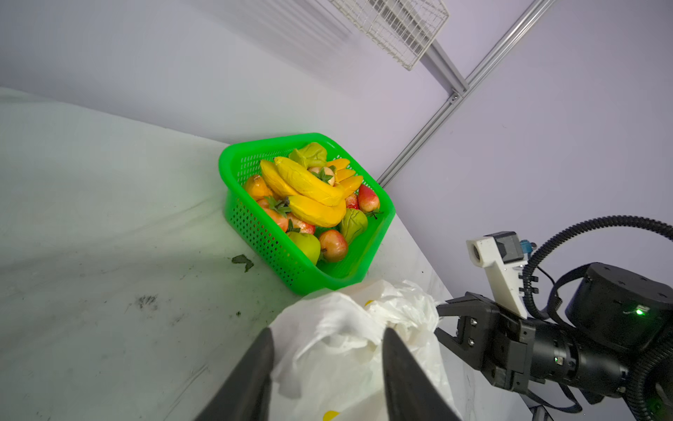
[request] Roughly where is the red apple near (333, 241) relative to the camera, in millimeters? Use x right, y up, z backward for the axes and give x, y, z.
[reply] 5, -58, -427
